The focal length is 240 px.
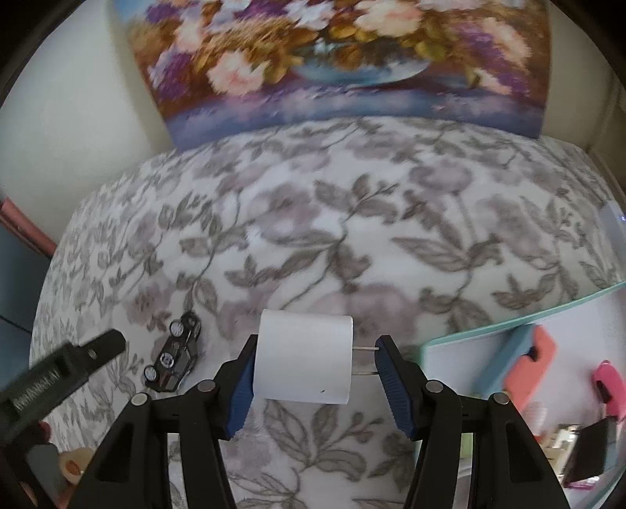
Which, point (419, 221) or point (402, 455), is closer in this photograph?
point (402, 455)

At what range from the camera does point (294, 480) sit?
117mm

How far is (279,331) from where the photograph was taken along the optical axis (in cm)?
10.0

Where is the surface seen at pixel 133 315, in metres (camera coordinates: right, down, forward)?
(-0.192, 0.041, 0.196)

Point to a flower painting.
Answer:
[333, 59]

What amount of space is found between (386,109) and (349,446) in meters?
0.347

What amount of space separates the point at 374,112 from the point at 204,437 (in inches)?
13.37

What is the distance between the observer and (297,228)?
0.197 meters

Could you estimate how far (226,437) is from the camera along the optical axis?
60mm

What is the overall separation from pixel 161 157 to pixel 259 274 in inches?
13.90

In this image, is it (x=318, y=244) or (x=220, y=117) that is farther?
(x=220, y=117)

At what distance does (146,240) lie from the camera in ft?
0.787

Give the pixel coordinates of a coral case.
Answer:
(528, 368)

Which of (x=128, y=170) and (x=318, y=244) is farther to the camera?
(x=128, y=170)

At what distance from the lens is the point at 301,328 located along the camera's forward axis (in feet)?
0.330

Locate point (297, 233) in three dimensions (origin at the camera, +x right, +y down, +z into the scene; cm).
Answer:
(-1.6, -3.5, 19.5)

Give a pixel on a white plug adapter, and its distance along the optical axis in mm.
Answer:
(303,356), 95 mm

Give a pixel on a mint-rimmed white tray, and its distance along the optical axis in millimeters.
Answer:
[470,352], 128 millimeters

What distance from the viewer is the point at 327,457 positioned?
12.2cm

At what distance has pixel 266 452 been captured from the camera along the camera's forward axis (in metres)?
0.129

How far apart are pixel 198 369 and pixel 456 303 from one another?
19.8 centimetres
